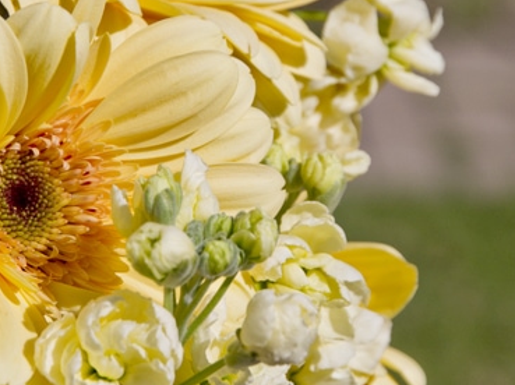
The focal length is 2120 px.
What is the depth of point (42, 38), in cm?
39.4
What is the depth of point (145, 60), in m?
0.41
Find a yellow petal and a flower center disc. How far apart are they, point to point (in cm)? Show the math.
Yellow petal: at (173, 103), depth ~ 41.2 cm
Flower center disc: at (49, 211), depth ~ 42.8 cm
Gap in the image plane ~ 3.3 cm
Depth gap = 42.8 - 41.2 = 1.6 cm
Total distance = sqrt(gap in the image plane**2 + depth gap**2) = sqrt(3.3**2 + 1.6**2) = 3.7 cm
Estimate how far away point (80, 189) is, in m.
0.43
